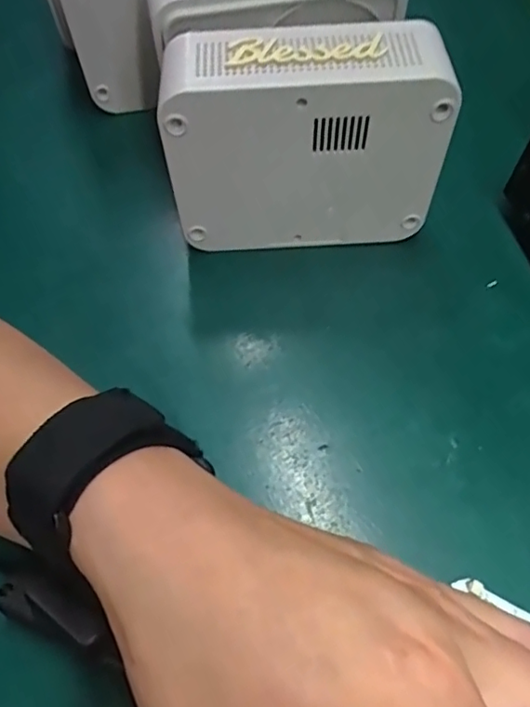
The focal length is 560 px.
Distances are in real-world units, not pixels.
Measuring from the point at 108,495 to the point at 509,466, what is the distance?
178 mm

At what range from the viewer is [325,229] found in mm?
295

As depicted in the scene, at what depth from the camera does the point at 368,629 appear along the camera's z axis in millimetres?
136

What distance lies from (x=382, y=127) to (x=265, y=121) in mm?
51

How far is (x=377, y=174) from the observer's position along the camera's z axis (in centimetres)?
26.1

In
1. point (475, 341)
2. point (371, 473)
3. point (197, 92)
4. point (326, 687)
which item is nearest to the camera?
point (326, 687)

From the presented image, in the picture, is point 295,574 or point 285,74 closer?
point 295,574

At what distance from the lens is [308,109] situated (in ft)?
0.75

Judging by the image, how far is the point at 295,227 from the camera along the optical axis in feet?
0.97

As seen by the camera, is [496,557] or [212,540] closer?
[212,540]

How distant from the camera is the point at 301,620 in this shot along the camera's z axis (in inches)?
5.28

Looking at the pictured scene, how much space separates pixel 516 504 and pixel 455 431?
0.130ft

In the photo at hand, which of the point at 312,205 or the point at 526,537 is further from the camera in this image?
the point at 312,205

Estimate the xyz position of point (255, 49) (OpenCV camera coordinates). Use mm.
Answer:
(-4, -126, 231)

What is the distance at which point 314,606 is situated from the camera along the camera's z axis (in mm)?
137

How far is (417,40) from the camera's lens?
23.4 centimetres

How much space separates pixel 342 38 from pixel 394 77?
33mm

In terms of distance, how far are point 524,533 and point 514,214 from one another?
0.17m

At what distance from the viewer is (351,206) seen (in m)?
0.28

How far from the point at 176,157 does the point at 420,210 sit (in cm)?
12.4

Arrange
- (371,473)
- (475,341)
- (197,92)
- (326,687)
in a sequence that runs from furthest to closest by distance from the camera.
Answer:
(475,341), (371,473), (197,92), (326,687)

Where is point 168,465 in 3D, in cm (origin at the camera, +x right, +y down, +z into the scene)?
(-2.9, 3.4, 17.0)

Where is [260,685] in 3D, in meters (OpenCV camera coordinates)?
(-0.001, 0.074, 0.125)
